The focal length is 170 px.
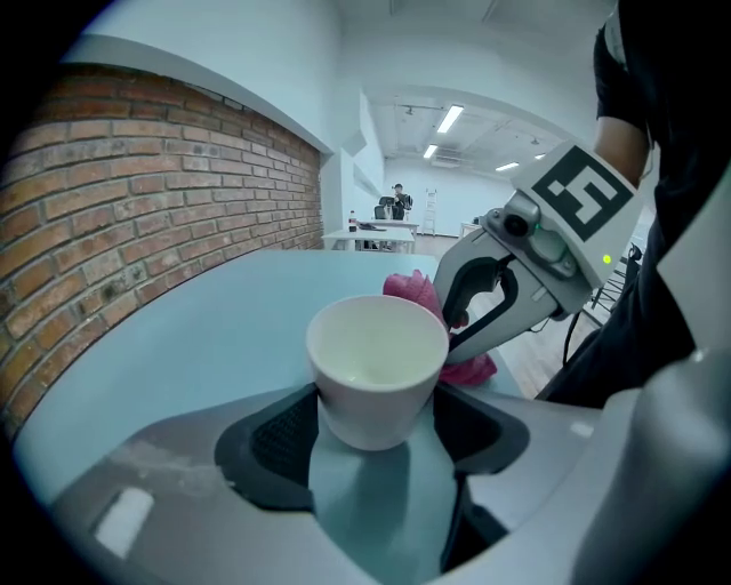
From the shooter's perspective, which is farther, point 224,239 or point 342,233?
point 342,233

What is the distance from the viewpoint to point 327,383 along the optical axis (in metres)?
0.088

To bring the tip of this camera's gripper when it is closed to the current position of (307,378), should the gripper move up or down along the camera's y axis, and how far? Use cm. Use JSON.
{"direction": "down", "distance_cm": 3.1}

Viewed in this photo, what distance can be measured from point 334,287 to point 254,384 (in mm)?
244

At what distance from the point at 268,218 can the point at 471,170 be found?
18.405 feet

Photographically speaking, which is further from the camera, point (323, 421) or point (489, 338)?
point (323, 421)

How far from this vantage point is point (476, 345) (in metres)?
0.111

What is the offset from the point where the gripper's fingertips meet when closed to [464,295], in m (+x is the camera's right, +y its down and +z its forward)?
(0.076, -0.056, 0.031)

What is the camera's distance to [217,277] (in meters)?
0.425

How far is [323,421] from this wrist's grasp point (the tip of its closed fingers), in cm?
7.2

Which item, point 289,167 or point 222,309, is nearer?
point 222,309

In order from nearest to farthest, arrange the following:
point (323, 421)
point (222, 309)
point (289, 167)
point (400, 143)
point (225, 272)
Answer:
point (323, 421) < point (222, 309) < point (225, 272) < point (289, 167) < point (400, 143)

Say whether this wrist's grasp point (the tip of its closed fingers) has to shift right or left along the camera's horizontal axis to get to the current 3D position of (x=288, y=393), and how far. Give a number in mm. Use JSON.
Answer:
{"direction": "left", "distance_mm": 56}

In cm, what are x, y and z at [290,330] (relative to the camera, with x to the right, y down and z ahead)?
(-11.3, 4.6, 23.3)

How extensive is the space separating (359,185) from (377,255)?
2.744 meters

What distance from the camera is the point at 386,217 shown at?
3.107 meters

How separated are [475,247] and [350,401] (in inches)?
5.58

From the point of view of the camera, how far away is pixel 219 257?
529 mm

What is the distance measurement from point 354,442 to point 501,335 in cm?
13.4

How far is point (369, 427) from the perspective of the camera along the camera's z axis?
9.6 centimetres

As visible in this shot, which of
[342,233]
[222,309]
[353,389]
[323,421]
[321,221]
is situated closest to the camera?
[353,389]

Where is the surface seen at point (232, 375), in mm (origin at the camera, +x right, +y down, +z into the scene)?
(-156, 88, 156)

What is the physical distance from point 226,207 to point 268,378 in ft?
2.382

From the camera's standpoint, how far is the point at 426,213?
455.3 cm

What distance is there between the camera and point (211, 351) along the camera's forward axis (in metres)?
0.182

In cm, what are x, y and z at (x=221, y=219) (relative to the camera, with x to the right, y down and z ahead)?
(-56.6, -30.2, 50.4)

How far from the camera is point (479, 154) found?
132.89 inches
